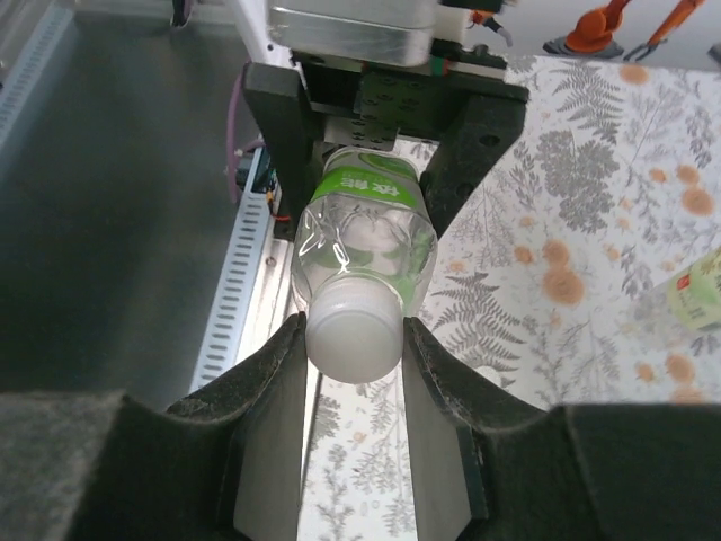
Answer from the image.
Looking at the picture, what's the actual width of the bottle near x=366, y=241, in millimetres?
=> approx. 56 mm
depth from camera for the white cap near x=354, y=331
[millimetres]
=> approx. 137 mm
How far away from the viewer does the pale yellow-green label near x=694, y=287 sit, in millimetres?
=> approx. 386 mm
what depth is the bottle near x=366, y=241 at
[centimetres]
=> approx. 16.9 cm
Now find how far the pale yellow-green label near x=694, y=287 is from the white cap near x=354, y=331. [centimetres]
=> approx. 38.5 cm
